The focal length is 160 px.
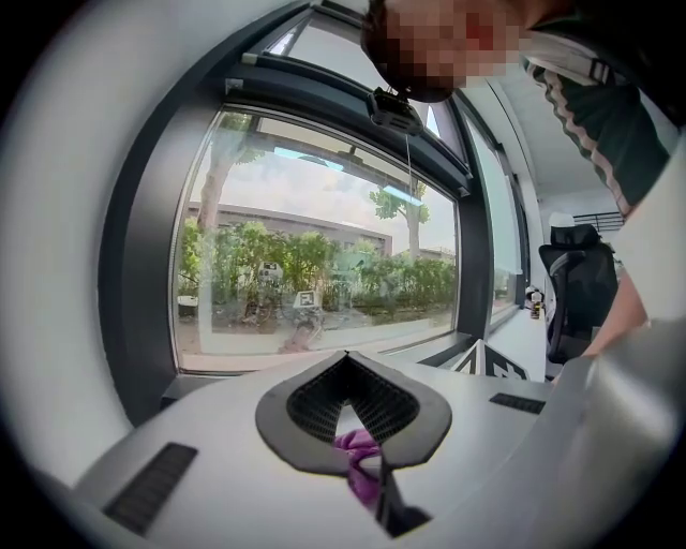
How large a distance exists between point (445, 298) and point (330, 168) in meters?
0.579

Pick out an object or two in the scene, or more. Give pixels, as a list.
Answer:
- cloth [359, 446]

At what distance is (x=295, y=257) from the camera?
1.034ft

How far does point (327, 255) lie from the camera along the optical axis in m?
0.346

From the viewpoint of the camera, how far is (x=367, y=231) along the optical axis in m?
0.389

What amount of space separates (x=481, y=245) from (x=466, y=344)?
1.237 feet

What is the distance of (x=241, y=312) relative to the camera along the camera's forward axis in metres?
0.271

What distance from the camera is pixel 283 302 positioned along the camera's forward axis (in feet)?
1.008

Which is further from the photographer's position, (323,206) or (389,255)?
(389,255)

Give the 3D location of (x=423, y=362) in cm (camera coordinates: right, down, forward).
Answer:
(20.6, 23.2, 35.9)

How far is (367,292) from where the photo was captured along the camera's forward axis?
1.291 ft

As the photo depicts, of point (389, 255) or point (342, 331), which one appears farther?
point (389, 255)

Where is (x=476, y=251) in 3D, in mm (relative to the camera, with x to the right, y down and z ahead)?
(512, -83, 519)

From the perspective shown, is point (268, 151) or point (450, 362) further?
point (450, 362)

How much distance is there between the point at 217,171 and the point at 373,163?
38.0cm

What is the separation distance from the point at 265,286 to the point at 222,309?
0.303 feet

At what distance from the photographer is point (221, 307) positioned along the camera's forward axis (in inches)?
10.02

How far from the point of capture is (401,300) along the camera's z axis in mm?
447
